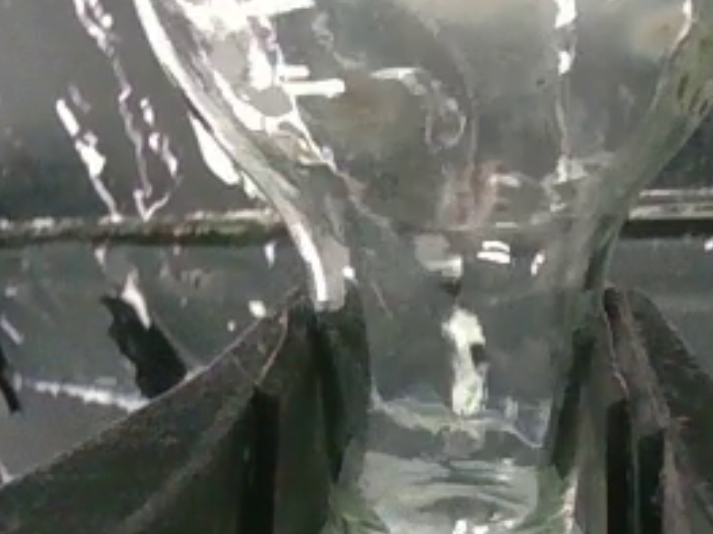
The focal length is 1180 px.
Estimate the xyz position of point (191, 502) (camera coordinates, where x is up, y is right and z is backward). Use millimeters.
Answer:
(-16, -11, -82)

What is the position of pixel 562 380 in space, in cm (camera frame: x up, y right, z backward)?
(-1.2, 2.2, -12.6)

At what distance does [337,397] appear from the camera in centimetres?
13.1

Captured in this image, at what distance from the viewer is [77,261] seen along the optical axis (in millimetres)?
450

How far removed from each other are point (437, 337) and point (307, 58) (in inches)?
1.25

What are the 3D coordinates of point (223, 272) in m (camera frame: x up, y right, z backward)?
(-0.001, -0.041, -0.393)

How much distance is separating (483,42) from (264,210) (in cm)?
25.6

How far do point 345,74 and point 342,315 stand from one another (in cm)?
2.8

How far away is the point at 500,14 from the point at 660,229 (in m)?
0.17

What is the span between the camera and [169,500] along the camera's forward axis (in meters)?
0.08

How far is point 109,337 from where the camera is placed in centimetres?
46.4

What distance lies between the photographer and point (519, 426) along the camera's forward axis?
0.13 m

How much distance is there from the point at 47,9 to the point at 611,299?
0.28 m

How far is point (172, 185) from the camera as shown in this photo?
0.38 meters

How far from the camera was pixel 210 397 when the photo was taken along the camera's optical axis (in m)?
0.10

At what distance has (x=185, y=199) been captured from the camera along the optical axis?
1.253ft

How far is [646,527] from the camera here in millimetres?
92
